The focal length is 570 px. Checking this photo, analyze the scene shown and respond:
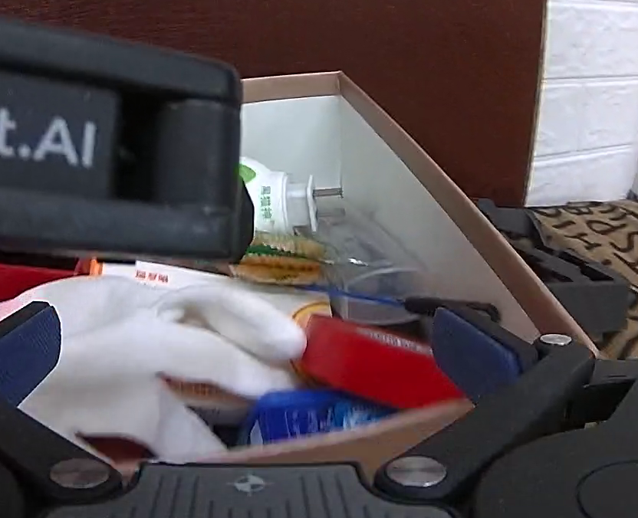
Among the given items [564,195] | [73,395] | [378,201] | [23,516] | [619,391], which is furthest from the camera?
[564,195]

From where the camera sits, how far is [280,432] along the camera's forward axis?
7.47 inches

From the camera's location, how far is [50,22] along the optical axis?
0.30 m

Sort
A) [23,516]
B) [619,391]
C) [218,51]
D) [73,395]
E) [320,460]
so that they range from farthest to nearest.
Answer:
[218,51] → [73,395] → [320,460] → [619,391] → [23,516]

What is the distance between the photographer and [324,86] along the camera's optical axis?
0.36 m

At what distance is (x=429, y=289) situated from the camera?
248 millimetres

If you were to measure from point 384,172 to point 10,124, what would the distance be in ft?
0.88

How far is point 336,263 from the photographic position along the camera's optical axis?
0.25 meters

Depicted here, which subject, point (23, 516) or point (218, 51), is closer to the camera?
point (23, 516)

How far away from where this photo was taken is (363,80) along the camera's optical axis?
37.4cm

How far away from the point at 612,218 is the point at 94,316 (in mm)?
413

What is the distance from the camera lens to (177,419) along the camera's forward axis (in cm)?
18.1

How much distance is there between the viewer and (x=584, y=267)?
356 mm

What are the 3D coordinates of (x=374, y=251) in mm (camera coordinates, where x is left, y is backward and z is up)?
(-28, -286, 3)

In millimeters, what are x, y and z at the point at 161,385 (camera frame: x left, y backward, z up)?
(51, -182, -43)

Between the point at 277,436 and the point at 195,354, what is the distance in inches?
1.58

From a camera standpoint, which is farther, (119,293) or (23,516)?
(119,293)

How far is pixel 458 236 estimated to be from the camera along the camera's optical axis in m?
0.23

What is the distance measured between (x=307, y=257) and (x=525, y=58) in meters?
0.26

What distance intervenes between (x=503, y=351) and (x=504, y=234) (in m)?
0.32

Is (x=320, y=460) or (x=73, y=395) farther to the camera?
(x=73, y=395)

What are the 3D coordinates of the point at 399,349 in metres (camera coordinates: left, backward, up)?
(-0.027, -0.193, -0.031)

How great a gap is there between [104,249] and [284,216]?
257mm
